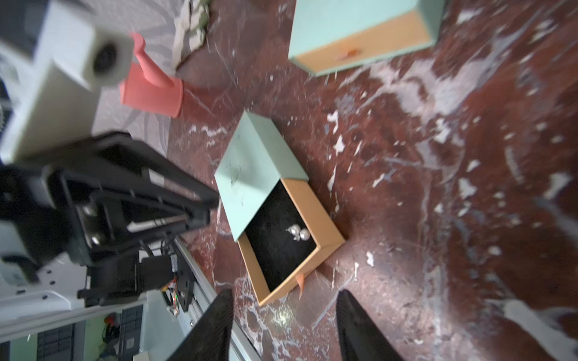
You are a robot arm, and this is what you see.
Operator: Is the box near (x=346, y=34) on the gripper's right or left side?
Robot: right
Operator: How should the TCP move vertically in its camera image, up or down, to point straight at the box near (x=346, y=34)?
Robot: up
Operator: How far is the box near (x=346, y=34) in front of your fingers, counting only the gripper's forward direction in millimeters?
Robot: 86
